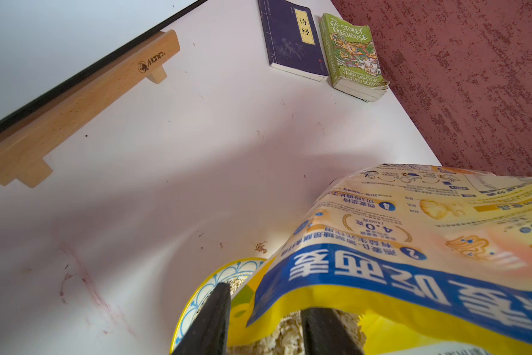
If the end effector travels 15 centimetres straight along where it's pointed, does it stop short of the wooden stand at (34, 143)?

No.

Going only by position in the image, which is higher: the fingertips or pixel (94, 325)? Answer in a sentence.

The fingertips are higher in the image.

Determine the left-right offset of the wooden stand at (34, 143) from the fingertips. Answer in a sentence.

The sideways correction needed to align the end effector with the wooden stand at (34, 143) is 16.2 centimetres to the left.

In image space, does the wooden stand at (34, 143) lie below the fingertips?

No.

